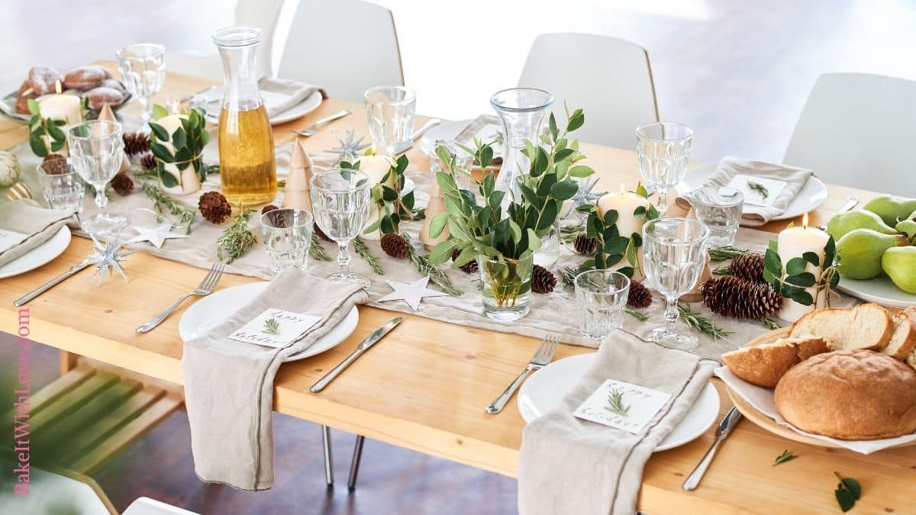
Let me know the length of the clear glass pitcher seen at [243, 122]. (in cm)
28 cm
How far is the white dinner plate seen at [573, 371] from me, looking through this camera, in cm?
186 cm
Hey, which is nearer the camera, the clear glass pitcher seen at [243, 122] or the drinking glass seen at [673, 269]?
The drinking glass
